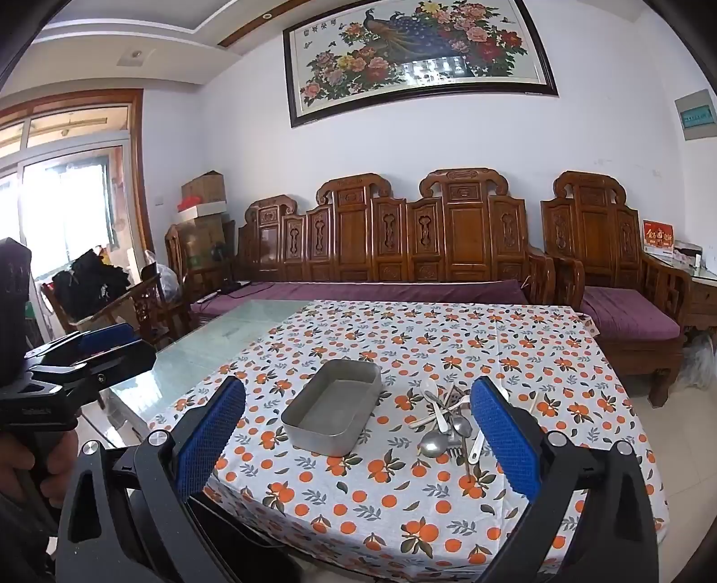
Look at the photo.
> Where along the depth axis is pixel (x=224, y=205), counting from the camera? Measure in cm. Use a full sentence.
The camera sees pixel (x=224, y=205) at a depth of 213 cm.
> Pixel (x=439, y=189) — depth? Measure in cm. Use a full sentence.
The depth of pixel (x=439, y=189) is 152 cm.
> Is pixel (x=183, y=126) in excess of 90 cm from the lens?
yes
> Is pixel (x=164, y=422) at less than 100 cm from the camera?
yes
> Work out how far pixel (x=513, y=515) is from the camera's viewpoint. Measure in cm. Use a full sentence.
Pixel (x=513, y=515) appears at a camera distance of 23 cm.
